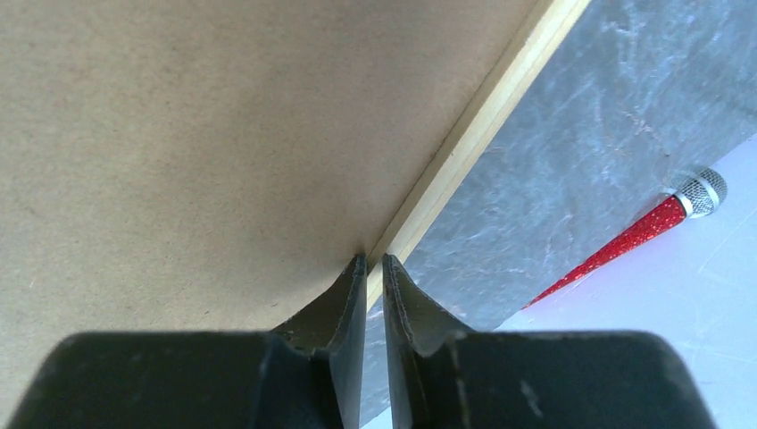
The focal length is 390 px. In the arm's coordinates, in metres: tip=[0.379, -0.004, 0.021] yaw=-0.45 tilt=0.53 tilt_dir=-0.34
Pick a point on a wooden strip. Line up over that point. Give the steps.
Wooden strip: pixel (550, 20)
Spot straight below the gripper: (357, 238)
Error right in the image: about 0.072 m
Error up in the image: about 0.072 m
Image right, in the arm's axes = (cos(yaw), sin(yaw)) = (cos(-0.45), sin(-0.45)) = (0.900, -0.435)
Image up, in the arm's axes = (-sin(yaw), cos(yaw)) = (0.435, 0.900)
Move = error right * image right + error up * image up = 0.072 * (0.900, -0.435) + 0.072 * (0.435, 0.900) = (0.096, 0.033) m
Target = tip + move = (0.379, -0.004) + (0.096, 0.033) = (0.475, 0.029) m
Length of the move = sqrt(0.096^2 + 0.033^2) = 0.102 m
Already lined up (within 0.02 m)? 0.102 >= 0.02, so no
